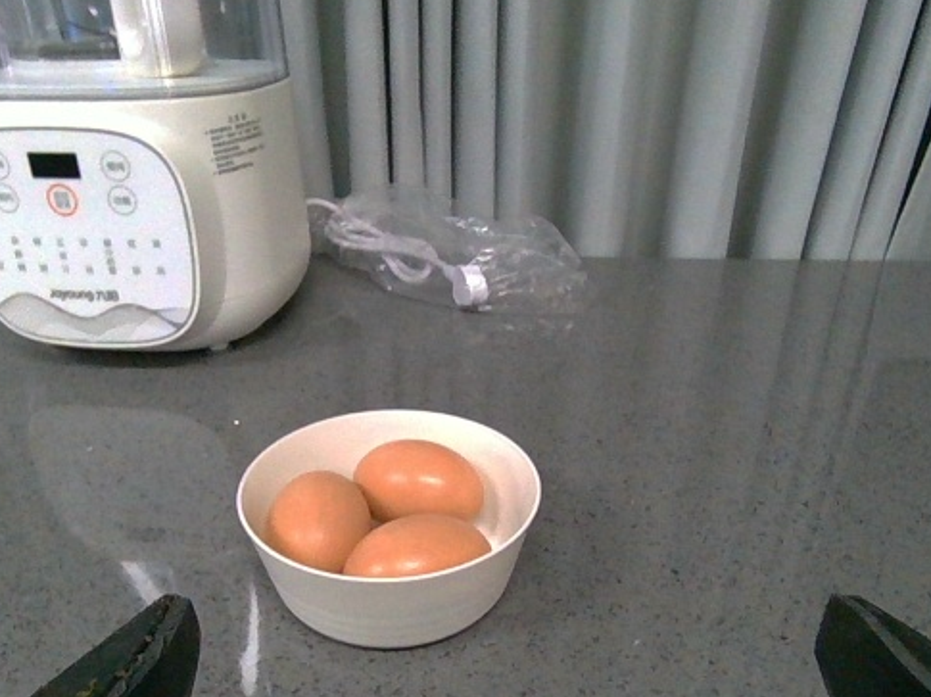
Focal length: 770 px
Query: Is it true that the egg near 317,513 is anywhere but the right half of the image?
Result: yes
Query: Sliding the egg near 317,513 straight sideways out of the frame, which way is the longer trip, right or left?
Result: right
